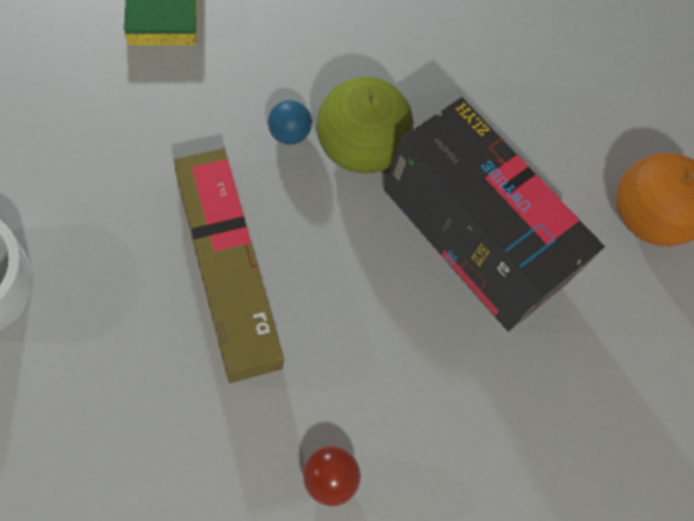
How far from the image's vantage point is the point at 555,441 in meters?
0.686

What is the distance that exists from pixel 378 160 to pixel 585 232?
0.174m

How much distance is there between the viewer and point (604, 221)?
76.2cm

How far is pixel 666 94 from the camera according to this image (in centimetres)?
81.9

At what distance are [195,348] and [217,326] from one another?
0.040 m

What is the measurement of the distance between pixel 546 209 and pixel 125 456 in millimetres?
371

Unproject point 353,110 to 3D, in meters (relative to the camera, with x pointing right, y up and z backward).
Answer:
(0.005, 0.124, -0.688)

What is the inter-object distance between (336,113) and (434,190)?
0.104 meters

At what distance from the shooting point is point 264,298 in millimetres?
665

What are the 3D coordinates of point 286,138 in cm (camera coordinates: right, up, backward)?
(-5.3, 10.6, -72.9)

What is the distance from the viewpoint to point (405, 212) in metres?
0.738

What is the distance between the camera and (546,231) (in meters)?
0.644

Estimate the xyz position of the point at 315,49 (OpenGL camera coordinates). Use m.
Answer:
(-0.030, 0.202, -0.795)

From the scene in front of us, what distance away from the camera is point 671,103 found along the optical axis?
816mm

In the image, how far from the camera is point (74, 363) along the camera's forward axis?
2.176ft

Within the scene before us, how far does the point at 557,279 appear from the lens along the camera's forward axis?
2.068 feet
